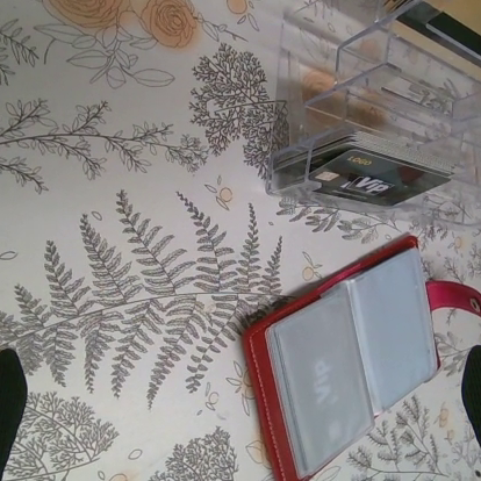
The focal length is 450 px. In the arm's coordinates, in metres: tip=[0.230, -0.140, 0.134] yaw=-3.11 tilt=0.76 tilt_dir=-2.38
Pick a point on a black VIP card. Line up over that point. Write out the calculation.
Black VIP card: at (363, 176)
Where the gripper would land: (78, 292)
Gap right in the picture ≈ 0.139 m
Gap up in the picture ≈ 0.052 m
Picture right, in the arm's axes = (cos(yaw), sin(yaw)) = (cos(-3.11), sin(-3.11)) = (-1.000, -0.032)
Picture up, in the arm's axes = (-sin(yaw), cos(yaw)) = (0.032, -1.000)
Move = gap right * picture right + gap up * picture up = 0.139 * (-1.000, -0.032) + 0.052 * (0.032, -1.000) = (-0.137, -0.056) m
Goal = tip + move = (0.230, -0.140) + (-0.137, -0.056) = (0.093, -0.196) m
Length of the move = sqrt((-0.137)^2 + (-0.056)^2) = 0.148 m
Already lined up (within 0.02 m)? 0.148 >= 0.02, so no
